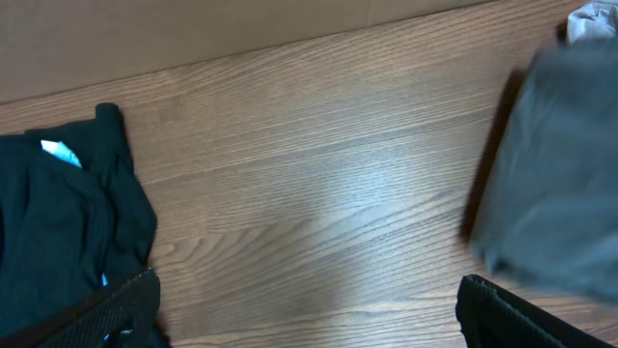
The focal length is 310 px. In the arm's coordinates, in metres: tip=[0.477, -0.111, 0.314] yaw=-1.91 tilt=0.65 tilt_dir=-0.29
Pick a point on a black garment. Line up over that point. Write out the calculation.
Black garment: at (546, 228)
Going straight down, the gripper lands at: (318, 248)
Offset right in the image ≈ 0.277 m
Offset up in the image ≈ 0.027 m
Image right, in the arm's axes = (cos(yaw), sin(yaw)) = (cos(-1.91), sin(-1.91)) = (-0.333, -0.943)
Image up, in the arm's axes = (-sin(yaw), cos(yaw)) = (0.943, -0.333)
Move = offset right · image right + offset up · image up = 0.277 · (-0.333, -0.943) + 0.027 · (0.943, -0.333) = (-0.067, -0.270) m
New position = tip + move = (0.477, -0.111) + (-0.067, -0.270) = (0.410, -0.381) m
Length of the move = √((-0.067)² + (-0.270)²) = 0.278 m
Lined up before moving (within 0.02 m)? 0.278 ≥ 0.02, so no
